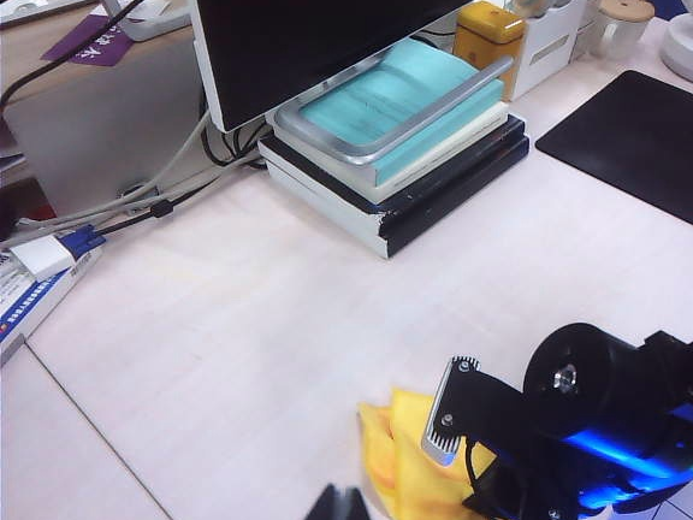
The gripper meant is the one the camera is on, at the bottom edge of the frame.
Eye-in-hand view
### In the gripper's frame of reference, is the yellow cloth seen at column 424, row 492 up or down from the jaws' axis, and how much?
0.281 m down

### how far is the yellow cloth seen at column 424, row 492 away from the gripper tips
0.366 m

